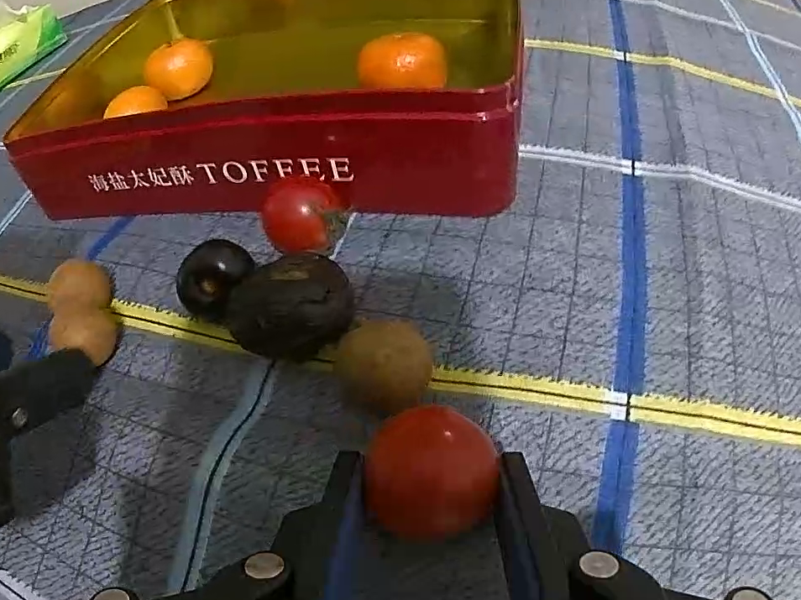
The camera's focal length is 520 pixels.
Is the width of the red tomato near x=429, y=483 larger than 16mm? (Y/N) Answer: Y
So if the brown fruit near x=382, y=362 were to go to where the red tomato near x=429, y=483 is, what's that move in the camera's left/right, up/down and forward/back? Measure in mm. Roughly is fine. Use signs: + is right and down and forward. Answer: [+12, +24, -24]
